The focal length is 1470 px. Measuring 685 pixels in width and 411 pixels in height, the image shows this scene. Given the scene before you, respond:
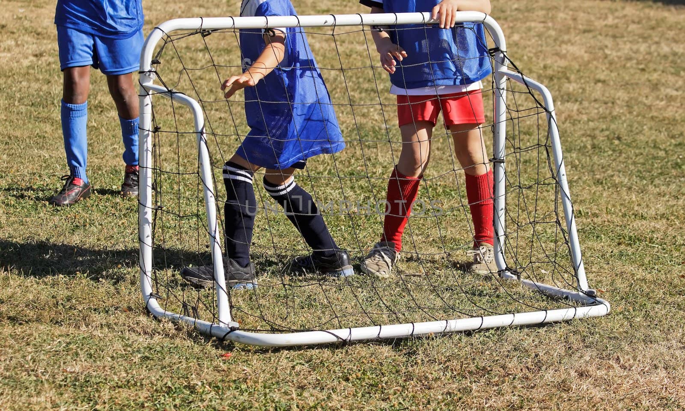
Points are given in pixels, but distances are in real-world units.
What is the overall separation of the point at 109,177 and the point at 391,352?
15.3 ft

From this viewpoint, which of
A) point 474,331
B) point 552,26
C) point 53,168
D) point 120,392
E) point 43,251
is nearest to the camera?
point 120,392

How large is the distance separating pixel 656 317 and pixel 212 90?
9.39 m

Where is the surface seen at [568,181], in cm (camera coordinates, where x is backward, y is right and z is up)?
(-1173, 180, 19)

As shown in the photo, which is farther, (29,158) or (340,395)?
(29,158)

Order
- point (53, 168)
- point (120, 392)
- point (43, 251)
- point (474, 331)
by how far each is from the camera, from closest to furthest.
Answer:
point (120, 392), point (474, 331), point (43, 251), point (53, 168)

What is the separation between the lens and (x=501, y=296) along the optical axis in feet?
23.9

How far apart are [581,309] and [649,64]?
15.6 metres

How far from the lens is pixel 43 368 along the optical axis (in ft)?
17.5

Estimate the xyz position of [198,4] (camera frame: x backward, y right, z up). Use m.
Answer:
(-23.22, -2.28, 3.17)

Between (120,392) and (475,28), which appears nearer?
(120,392)

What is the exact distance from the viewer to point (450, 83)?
290 inches

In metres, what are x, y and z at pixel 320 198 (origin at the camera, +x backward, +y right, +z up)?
(-10.11, -0.15, 0.05)

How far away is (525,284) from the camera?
25.1 ft

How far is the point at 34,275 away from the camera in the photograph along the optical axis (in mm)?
7016

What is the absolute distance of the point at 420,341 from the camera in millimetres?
6160

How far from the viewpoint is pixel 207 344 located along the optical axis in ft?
19.3

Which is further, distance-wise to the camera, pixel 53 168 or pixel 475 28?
pixel 53 168

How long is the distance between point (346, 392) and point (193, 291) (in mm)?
1697

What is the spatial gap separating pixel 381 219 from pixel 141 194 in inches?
124

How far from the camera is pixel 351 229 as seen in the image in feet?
30.1

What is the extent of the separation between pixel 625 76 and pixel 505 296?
13273mm

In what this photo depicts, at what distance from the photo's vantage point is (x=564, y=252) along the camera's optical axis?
8.74m
